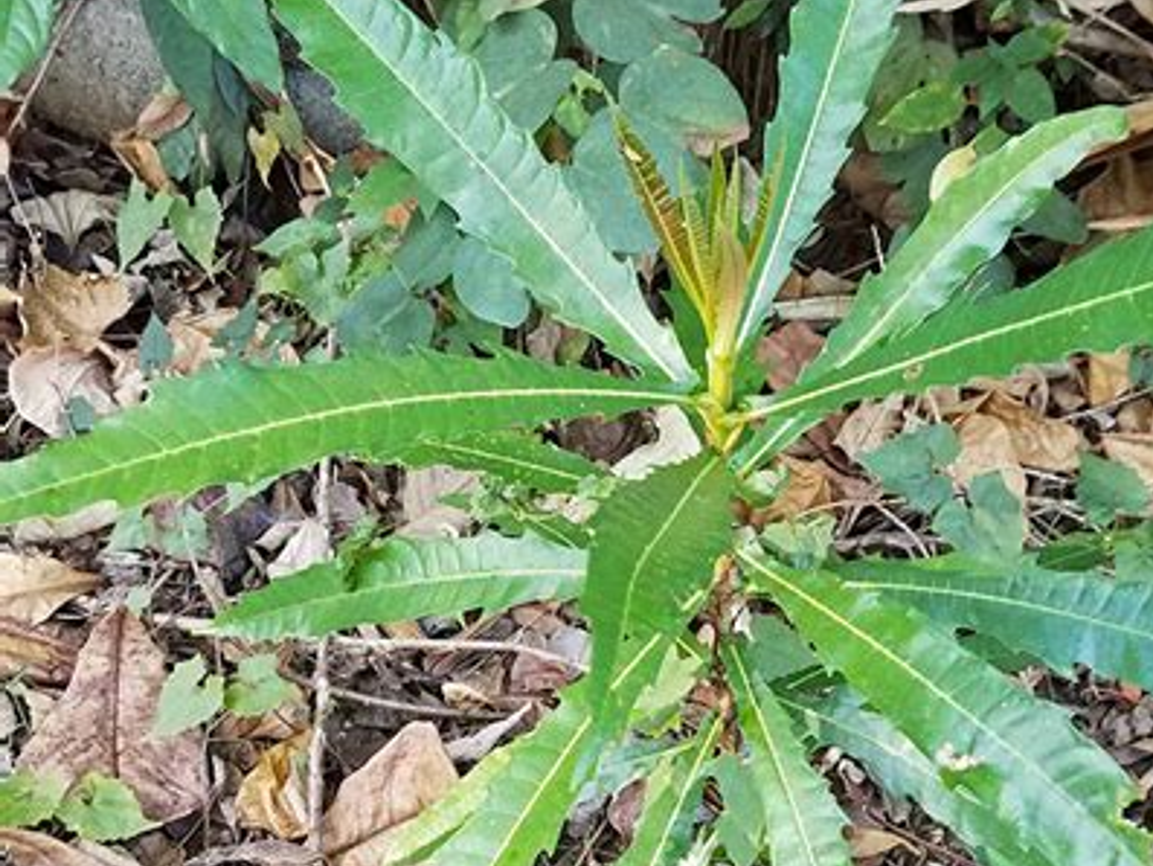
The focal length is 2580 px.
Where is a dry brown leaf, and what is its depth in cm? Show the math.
Pixel: (120, 725)
Edges: (85, 646), (166, 818)
Size in the image = sqrt((166 - 85)**2 + (818 - 646)**2) = 190 px
Real size ~ 8.3 cm
Distance = focal length * real size / size in the image = 2580 * 8.3 / 190 = 112.7 cm
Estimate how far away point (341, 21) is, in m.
0.760
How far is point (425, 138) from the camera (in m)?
0.773
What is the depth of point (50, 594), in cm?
117.4
